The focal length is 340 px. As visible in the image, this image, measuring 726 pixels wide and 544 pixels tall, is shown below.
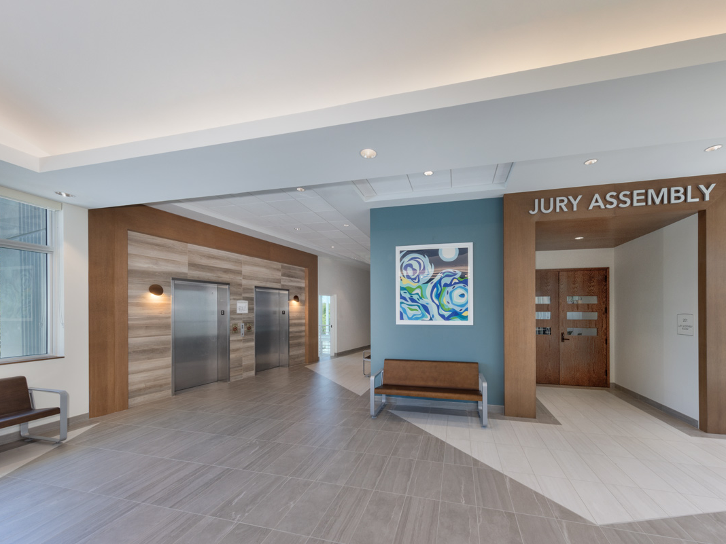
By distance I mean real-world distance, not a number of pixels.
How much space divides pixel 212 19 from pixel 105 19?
2.45 feet

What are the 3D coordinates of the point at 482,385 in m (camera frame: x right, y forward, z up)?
(1.67, 4.67, -1.58)

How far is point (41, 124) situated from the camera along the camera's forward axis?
3793 mm

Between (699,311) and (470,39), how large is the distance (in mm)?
4925

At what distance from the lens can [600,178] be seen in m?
4.42

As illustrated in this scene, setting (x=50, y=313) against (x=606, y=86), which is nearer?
(x=606, y=86)

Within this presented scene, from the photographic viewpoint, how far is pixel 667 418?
500 centimetres

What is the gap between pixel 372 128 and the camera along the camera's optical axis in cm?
301

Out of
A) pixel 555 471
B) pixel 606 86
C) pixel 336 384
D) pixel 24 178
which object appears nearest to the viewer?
pixel 606 86

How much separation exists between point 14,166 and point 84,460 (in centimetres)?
338

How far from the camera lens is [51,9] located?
2.41 metres

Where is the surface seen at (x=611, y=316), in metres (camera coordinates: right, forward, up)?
(5.20, 6.90, -0.94)

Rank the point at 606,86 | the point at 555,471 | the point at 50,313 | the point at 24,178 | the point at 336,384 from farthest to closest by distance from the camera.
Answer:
1. the point at 336,384
2. the point at 50,313
3. the point at 24,178
4. the point at 555,471
5. the point at 606,86

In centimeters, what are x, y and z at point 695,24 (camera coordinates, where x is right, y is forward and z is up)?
(225, 221, 167)

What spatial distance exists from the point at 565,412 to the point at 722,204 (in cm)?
365

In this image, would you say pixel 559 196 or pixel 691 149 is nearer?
pixel 691 149

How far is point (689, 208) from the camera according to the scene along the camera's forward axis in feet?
14.4

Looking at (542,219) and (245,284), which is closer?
(542,219)

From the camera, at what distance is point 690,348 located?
4.75 meters

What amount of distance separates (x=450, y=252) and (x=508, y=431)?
2770 millimetres

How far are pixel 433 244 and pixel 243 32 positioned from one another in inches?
158

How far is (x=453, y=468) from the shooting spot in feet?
11.8

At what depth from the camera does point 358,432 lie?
4687mm
